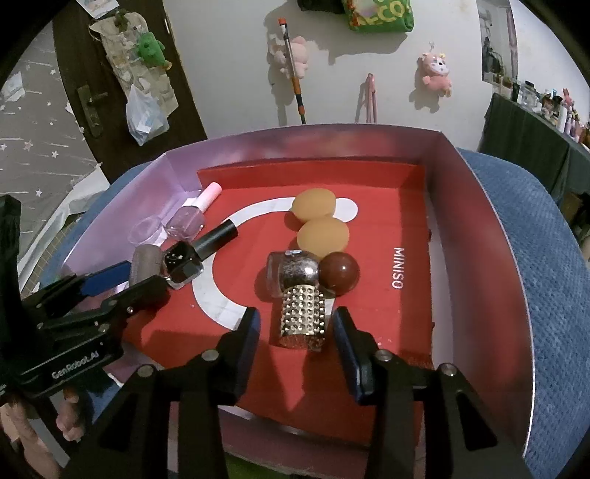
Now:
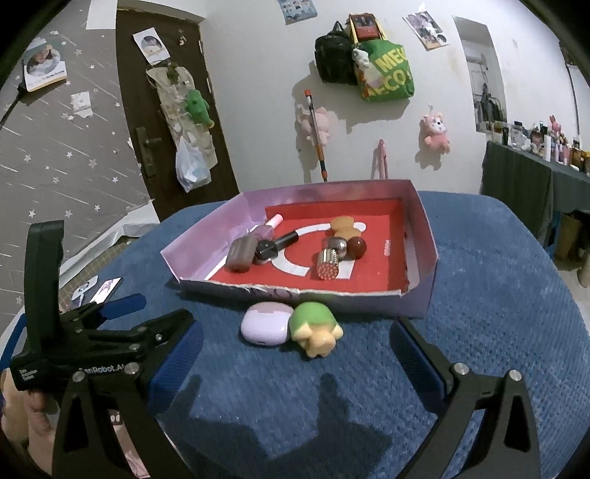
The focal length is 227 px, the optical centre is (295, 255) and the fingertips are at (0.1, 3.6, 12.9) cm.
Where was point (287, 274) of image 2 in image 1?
[209, 322]
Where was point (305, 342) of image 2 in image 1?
out of view
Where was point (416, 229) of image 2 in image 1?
[455, 227]
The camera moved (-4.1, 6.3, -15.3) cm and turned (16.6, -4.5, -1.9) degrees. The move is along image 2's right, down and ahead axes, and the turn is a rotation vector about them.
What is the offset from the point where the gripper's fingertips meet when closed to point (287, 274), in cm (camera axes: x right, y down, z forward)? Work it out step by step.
Same point in image 1: (209, 322)
Lens distortion: small
Without the rotation = (209, 322) rotated by (-16.6, 4.5, 1.9) degrees = (215, 396)
Parallax in y = 396 − 274 = 122 px
Pixels from centre = 396 − 255 = 141 px
Depth = (focal length × move down − pixels from centre × move ahead) / parallax = (227 × 6.3 − 141 × (-15.3)) / 122 = (1430.1 − (-2157.3)) / 122 = 3587.4 / 122 = 29.4 cm
Right of the camera = (x − centre x) × depth / focal length = (287 − 295) × 29.4 / 227 = -1.0 cm
Down from the camera = (y − centre y) × depth / focal length = (274 − 255) × 29.4 / 227 = 2.5 cm
From the fingertips = (right, down, depth) − fingertips = (-1.0, 2.5, 29.4) − (0.1, 3.6, 12.9) = (-1.1, -1.1, 16.5) cm
If I closed now, would that point be between the fingertips? no
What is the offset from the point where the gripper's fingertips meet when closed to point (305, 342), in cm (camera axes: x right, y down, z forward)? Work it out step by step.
Same point in image 1: out of view, so can't triangulate
Depth ≈ 17.7 cm
Right of the camera ≈ 0.8 cm
Down from the camera ≈ 7.1 cm
From the fingertips = (right, down, depth) − fingertips = (0.8, 7.1, 17.7) − (0.1, 3.6, 12.9) = (0.7, 3.5, 4.8) cm
If I closed now, would that point be between the fingertips? no
